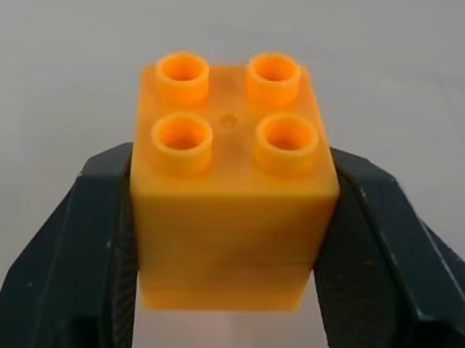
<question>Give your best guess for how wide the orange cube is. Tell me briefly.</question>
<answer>Maybe 0.031 m.</answer>
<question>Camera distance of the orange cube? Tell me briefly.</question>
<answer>It's 0.077 m away.</answer>
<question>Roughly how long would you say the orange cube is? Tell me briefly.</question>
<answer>close to 0.047 m</answer>
